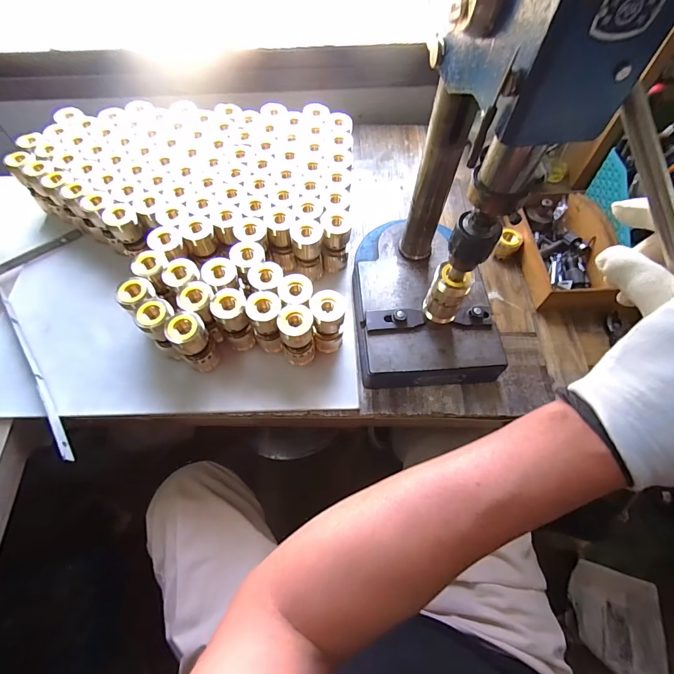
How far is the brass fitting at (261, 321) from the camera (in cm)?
47.2
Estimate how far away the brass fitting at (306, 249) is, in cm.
53.0
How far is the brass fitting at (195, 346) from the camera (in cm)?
45.9
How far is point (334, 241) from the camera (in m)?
0.520
